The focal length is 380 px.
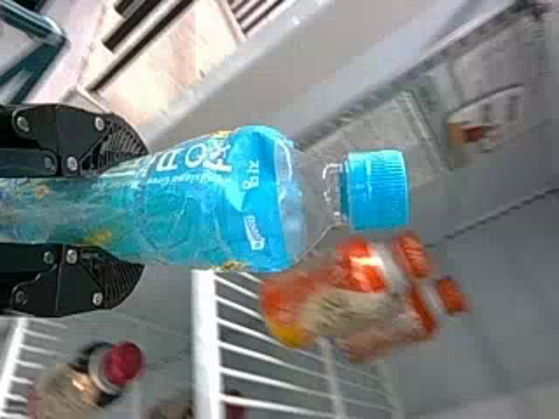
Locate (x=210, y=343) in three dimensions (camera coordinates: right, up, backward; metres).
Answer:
(-0.044, -0.085, -0.240)

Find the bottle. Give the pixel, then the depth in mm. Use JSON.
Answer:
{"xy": [194, 205], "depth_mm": 133}

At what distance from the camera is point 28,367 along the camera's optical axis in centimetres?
40.0

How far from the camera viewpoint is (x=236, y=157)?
0.136m

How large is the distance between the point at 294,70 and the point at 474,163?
0.234m

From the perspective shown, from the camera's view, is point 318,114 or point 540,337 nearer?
point 318,114

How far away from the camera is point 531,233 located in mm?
482

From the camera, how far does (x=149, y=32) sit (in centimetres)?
110.5

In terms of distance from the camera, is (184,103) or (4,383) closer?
(184,103)

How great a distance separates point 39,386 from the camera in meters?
0.370

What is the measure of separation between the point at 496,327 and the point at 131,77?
135.5cm

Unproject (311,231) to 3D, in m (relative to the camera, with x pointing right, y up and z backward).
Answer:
(0.012, -0.008, -0.147)

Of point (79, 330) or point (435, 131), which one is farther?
point (79, 330)

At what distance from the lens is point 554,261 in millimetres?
458

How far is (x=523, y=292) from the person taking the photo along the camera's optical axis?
18.21 inches

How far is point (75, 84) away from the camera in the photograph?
3.523ft

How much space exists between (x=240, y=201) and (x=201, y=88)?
0.681ft

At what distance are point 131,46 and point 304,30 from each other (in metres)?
1.049
